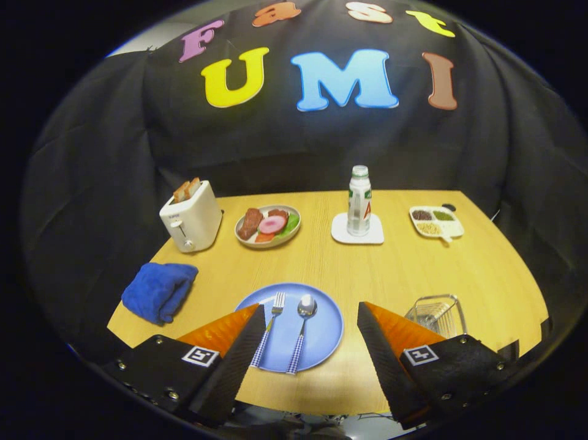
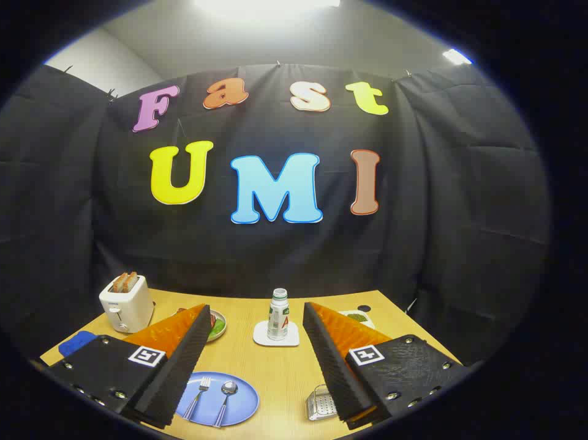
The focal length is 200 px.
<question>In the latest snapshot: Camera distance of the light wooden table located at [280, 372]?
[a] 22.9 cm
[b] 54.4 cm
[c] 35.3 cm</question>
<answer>[c] 35.3 cm</answer>
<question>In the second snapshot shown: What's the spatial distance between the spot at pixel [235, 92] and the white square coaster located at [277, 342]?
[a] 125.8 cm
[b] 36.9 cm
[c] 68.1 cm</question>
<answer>[a] 125.8 cm</answer>
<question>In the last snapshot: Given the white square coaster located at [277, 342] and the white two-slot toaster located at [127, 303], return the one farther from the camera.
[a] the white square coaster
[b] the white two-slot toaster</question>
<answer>[a] the white square coaster</answer>
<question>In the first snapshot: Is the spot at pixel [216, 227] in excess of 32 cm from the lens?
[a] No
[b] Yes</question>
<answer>[b] Yes</answer>
